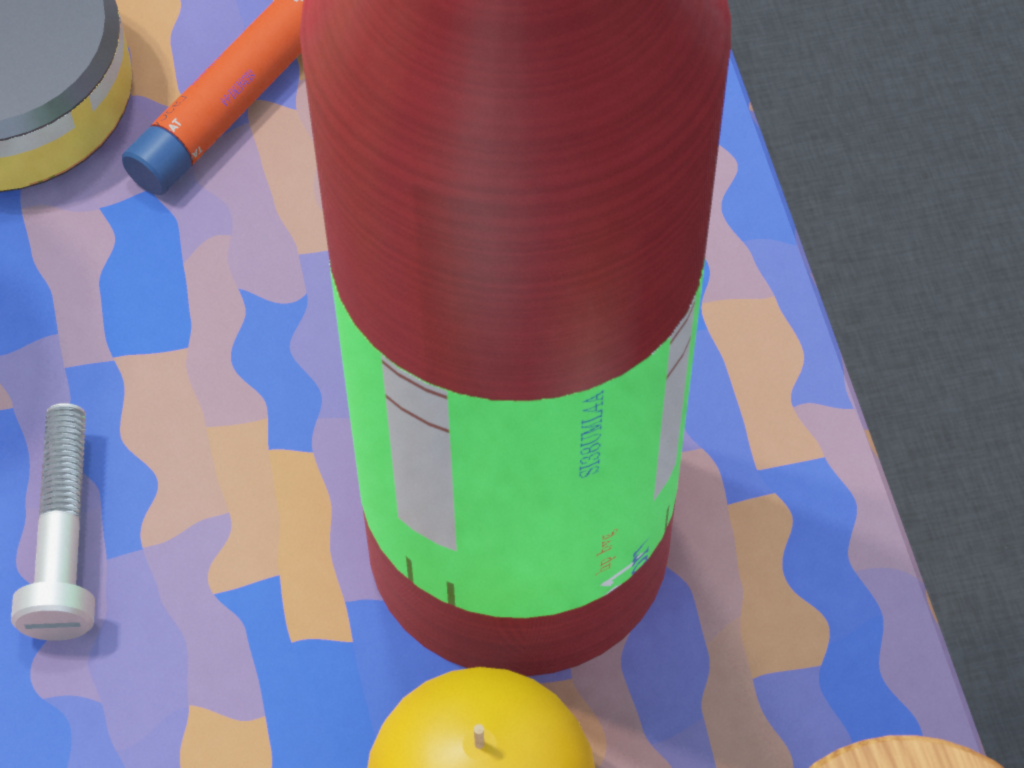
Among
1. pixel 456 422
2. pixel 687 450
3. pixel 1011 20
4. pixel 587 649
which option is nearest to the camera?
pixel 456 422

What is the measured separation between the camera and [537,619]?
0.61m

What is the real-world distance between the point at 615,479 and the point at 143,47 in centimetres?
28.5

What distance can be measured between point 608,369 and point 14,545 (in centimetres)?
23.5

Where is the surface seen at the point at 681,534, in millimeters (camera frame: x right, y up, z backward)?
(50, -44, -663)

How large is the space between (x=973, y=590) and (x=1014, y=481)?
0.09 meters

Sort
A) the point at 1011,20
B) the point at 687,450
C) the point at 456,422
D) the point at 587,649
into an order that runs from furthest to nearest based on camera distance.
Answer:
the point at 1011,20 > the point at 687,450 > the point at 587,649 > the point at 456,422

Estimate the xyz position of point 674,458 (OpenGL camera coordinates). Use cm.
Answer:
(4.2, -1.9, -58.5)

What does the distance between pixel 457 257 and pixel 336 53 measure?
0.05m

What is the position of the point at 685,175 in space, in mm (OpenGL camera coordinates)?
(35, 42, -461)

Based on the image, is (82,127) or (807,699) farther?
(82,127)

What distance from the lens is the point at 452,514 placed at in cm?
56.1

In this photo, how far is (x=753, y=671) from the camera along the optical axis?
2.103ft

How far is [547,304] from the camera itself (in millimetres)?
473

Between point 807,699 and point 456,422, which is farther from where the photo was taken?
point 807,699

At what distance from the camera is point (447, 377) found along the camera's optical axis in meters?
0.50

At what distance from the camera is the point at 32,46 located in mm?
712

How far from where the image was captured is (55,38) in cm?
71.3

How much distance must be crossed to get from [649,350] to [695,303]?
0.072ft

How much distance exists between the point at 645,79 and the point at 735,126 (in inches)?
12.06

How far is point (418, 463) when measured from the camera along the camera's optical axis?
547 millimetres

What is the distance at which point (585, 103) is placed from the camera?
0.43m
